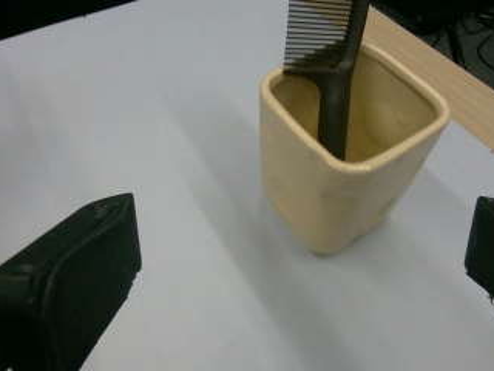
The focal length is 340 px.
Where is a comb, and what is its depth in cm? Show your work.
Location: (332, 70)
Edges: (283, 72), (351, 79)
Size in pixels = sqrt((351 - 283)^2 + (79 - 72)^2) = 68 px
Physical size: about 4.0 cm
Depth = focal length * physical size / size in pixels = 340 * 4.0 / 68 = 20.0 cm
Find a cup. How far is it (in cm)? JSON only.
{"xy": [348, 169], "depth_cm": 14.9}
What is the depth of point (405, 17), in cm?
148.3
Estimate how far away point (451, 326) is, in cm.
21.6
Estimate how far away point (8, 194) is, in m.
0.271
